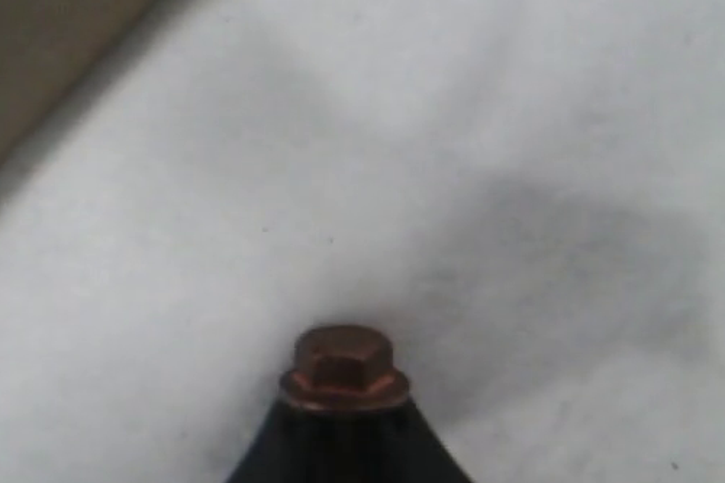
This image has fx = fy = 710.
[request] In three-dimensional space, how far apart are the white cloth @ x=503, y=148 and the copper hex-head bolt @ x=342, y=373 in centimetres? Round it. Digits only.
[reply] 5
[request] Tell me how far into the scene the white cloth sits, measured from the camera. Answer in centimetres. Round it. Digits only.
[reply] 12
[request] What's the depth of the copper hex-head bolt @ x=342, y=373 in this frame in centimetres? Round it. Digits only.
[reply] 11
